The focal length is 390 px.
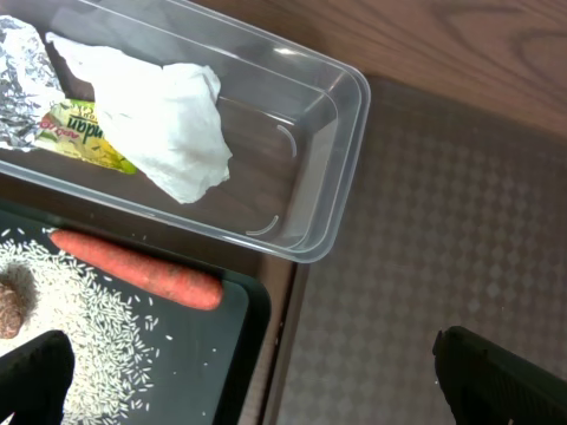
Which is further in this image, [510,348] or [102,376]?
[510,348]

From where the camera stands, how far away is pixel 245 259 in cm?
32.1

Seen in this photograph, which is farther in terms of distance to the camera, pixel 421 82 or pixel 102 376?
pixel 421 82

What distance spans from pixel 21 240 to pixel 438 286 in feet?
1.157

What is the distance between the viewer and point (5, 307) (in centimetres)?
24.6

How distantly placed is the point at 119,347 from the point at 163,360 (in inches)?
1.38

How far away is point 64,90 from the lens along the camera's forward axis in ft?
0.956

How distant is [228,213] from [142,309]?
10.3 centimetres

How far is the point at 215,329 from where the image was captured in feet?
1.003

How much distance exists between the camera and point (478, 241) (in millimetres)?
375

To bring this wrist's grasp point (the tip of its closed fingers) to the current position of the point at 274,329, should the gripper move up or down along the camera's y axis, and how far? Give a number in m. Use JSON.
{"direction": "down", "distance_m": 0.063}

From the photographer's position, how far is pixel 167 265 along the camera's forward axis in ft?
0.924

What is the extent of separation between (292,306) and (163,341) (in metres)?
0.108

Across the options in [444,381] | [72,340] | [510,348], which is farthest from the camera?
[510,348]

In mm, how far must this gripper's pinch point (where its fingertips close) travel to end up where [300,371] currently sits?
244

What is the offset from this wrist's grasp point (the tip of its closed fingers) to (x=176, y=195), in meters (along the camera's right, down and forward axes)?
(-0.075, -0.047, 0.198)

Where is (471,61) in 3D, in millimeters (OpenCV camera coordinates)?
(190, -153, 401)

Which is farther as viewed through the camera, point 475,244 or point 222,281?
point 475,244

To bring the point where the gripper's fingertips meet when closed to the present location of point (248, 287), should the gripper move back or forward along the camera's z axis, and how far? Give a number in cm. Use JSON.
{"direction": "forward", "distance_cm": 21.6}

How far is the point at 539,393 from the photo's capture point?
2.61 inches

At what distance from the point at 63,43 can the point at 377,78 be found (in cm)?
27.2

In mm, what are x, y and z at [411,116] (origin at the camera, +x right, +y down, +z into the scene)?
(121, -91, 373)

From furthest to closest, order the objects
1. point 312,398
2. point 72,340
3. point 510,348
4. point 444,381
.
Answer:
point 510,348 > point 312,398 > point 72,340 > point 444,381

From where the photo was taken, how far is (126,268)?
0.275m

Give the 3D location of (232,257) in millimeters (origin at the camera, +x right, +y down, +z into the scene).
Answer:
(-44, 38, 319)

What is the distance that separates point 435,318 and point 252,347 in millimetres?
170

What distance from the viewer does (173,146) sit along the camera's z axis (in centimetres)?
28.8
